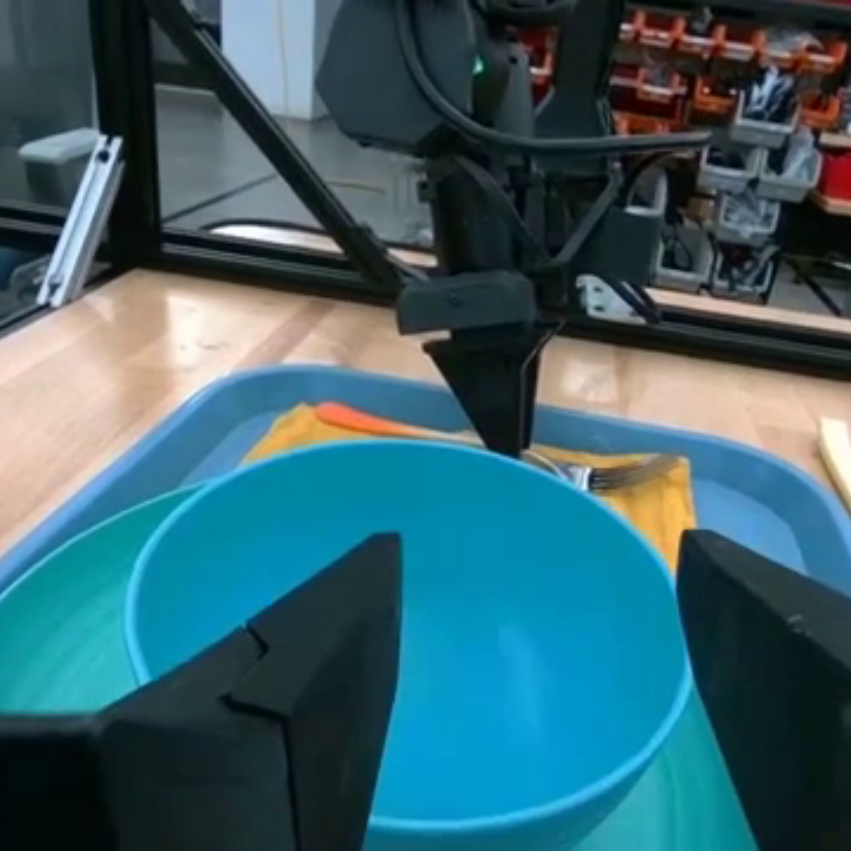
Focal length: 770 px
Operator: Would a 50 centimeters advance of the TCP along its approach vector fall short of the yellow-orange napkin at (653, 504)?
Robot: no
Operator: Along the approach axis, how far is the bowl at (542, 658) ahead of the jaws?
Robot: 11.0 centimeters
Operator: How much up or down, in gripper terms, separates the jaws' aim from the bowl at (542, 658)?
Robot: down 10.0 centimeters
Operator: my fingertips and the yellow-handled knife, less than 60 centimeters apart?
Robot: yes
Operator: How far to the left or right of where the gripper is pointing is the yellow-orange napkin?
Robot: right 8.4 centimeters
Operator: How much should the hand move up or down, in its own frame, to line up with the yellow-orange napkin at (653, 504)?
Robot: down 11.6 centimeters
